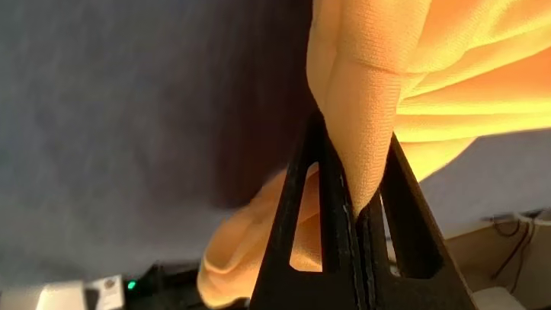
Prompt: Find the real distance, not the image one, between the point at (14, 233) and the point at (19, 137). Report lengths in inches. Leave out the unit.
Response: 1.6

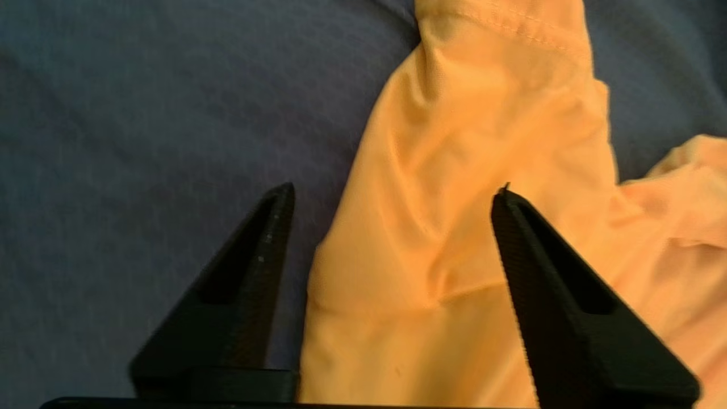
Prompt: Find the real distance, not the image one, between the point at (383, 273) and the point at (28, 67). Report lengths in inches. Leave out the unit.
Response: 5.4

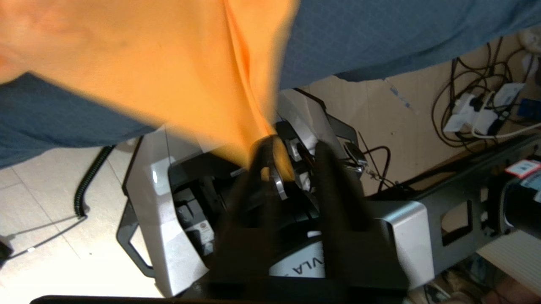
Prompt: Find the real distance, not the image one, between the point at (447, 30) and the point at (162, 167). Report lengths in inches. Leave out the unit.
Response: 18.9

